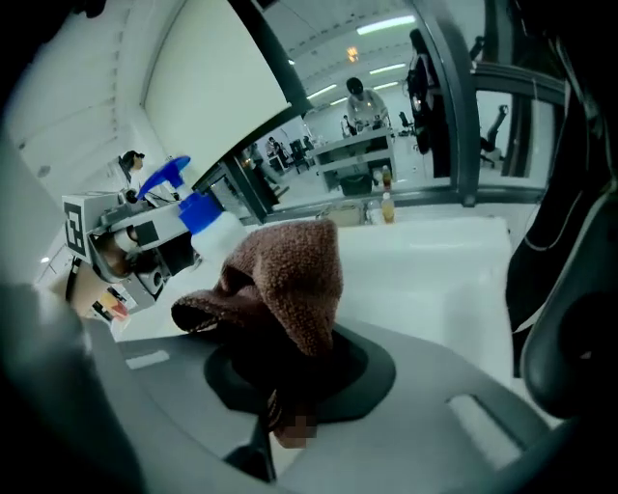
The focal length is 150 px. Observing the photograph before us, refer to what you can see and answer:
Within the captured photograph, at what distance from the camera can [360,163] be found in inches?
64.74

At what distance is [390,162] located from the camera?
1445mm

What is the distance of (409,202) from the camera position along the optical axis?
30.74 inches

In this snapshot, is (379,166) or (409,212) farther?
(379,166)

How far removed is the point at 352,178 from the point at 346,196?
16.4 centimetres

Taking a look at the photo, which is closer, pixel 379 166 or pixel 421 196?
pixel 421 196

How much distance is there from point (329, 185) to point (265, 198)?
104.9 cm

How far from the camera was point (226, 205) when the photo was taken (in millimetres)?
1945

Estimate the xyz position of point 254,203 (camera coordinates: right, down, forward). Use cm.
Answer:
(-52.9, -37.9, 136.4)

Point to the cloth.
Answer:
(290, 279)

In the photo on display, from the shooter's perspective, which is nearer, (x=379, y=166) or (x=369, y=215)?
(x=369, y=215)

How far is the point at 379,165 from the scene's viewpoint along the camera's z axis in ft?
5.270

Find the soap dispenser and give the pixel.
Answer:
(187, 207)

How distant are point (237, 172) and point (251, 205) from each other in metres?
0.340

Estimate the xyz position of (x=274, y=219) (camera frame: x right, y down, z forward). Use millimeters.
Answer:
(-330, -218, 1411)

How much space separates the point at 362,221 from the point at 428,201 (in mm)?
458

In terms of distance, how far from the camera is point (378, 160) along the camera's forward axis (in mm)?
1556

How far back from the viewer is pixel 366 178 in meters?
1.055

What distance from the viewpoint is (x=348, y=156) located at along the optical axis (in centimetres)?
168.8
